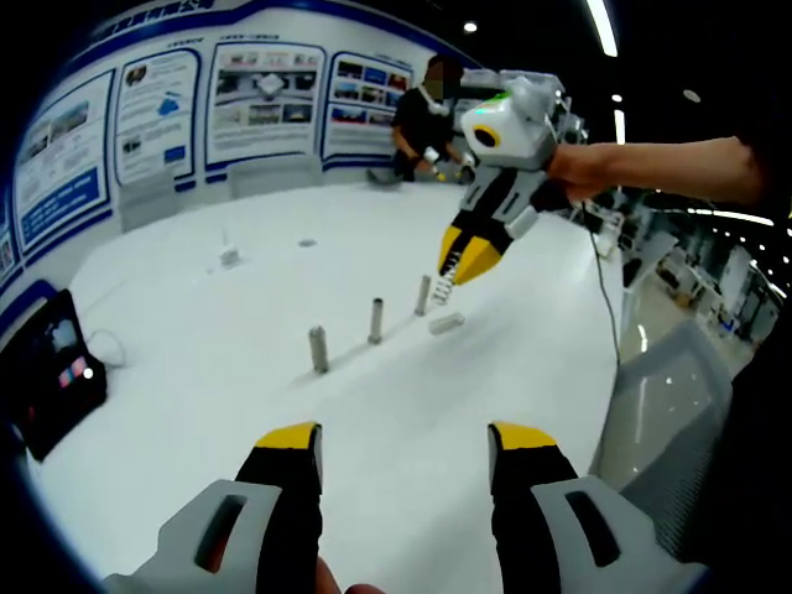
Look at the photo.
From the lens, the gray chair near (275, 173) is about eight hundred eighty-nine millimetres away.
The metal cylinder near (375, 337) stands fifty-five millimetres high.
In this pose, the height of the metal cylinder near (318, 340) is fifty-six millimetres.
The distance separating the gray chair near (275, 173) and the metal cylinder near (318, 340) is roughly nine hundred sixty-five millimetres.
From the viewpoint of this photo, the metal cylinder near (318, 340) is two hundred thirty-three millimetres away.
